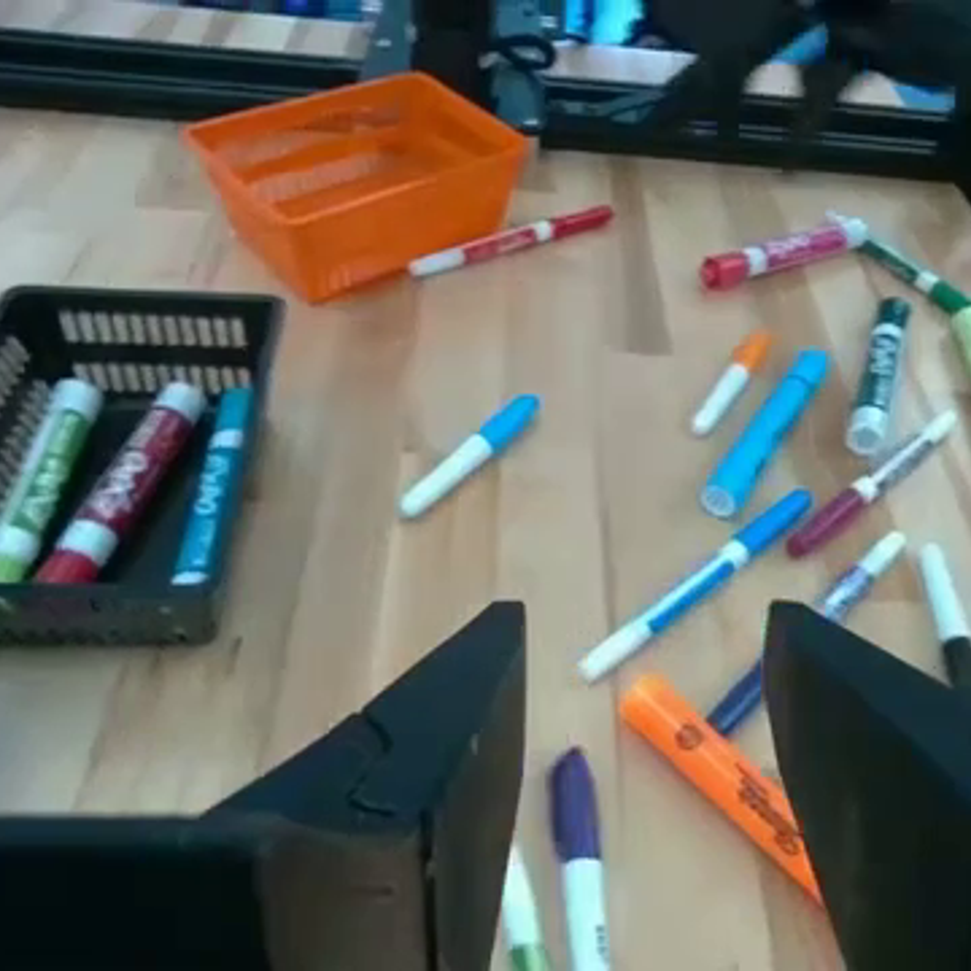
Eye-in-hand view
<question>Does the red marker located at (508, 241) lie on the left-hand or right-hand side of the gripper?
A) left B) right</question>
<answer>A) left</answer>
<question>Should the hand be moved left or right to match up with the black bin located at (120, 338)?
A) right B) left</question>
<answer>B) left</answer>
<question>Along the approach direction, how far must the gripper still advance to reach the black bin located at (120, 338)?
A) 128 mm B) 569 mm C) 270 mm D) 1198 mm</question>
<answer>C) 270 mm</answer>
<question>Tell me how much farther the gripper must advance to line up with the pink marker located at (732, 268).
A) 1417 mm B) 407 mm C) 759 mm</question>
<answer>B) 407 mm</answer>
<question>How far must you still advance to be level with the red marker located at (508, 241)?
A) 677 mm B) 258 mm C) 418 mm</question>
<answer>C) 418 mm</answer>
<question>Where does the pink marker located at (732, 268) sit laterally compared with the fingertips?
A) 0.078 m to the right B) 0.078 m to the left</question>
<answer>A) 0.078 m to the right</answer>
